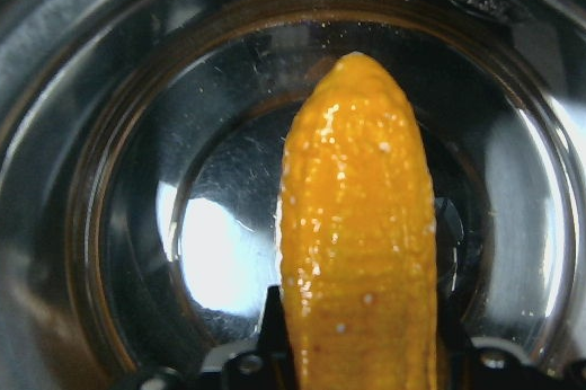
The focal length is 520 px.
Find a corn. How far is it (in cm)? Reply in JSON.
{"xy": [358, 271], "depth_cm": 12.9}
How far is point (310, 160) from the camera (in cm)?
13.8
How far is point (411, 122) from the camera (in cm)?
14.7
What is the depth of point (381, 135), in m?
0.14
